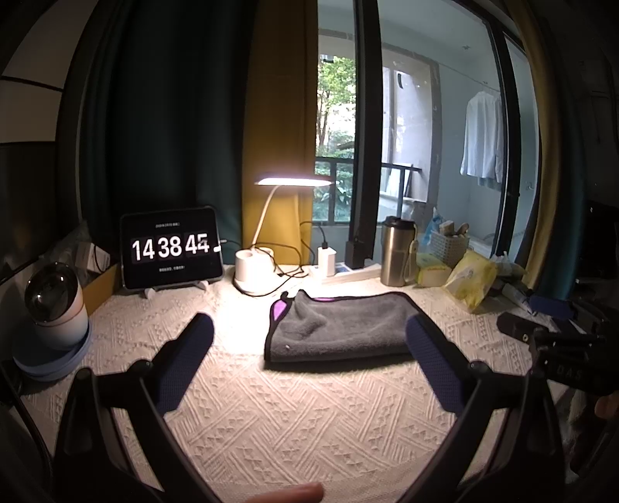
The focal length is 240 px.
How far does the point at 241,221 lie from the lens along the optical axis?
562 millimetres

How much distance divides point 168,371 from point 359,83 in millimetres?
826

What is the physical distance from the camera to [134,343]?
288mm

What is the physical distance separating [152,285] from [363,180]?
63.3 cm

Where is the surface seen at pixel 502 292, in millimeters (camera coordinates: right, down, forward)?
(503, 107, 451)

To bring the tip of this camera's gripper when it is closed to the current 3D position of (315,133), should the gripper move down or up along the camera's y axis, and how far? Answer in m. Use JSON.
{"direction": "up", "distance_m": 0.302}

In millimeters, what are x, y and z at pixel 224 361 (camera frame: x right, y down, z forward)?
(-119, 159, 299)

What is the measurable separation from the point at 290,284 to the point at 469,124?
204.1 centimetres

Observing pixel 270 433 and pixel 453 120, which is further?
pixel 453 120

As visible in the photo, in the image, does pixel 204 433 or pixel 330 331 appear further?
pixel 330 331

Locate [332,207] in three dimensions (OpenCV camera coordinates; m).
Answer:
(0.265, -0.461, 2.488)

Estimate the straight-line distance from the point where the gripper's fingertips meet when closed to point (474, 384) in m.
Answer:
0.09

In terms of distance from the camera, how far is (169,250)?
0.47 meters

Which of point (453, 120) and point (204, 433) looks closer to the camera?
point (204, 433)

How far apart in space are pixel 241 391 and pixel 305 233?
0.41 meters

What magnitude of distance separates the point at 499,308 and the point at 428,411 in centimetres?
36.3

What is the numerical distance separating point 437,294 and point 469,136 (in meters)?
1.79

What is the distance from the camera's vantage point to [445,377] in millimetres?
69

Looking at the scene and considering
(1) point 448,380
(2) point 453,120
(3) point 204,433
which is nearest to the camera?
(1) point 448,380

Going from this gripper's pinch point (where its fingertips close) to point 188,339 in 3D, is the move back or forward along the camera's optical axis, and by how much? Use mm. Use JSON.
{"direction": "back", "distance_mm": 47}

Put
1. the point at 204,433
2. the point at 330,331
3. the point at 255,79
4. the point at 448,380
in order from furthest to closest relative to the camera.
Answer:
1. the point at 255,79
2. the point at 330,331
3. the point at 204,433
4. the point at 448,380

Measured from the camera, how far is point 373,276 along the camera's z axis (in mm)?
593

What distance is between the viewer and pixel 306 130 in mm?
488

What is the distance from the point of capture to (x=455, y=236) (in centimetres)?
58.2

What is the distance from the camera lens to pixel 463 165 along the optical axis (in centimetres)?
162.0

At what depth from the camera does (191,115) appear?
0.43 metres

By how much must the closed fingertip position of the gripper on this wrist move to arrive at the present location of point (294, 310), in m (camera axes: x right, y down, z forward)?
(-0.023, 0.071, 0.286)
